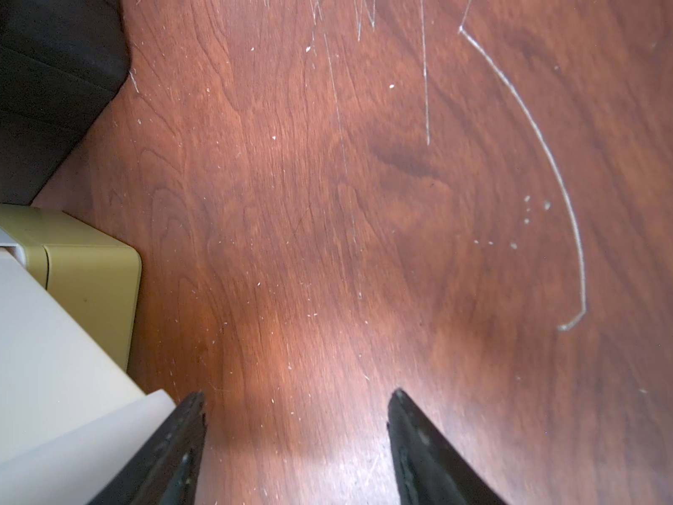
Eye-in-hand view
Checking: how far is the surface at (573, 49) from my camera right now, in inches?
4.2 in

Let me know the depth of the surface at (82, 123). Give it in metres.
0.247 m

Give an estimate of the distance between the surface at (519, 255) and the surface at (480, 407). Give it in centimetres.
5.6 cm

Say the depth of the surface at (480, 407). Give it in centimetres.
11.8 cm

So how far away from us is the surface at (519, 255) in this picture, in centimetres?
11.3 cm

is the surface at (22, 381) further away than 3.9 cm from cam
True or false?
True

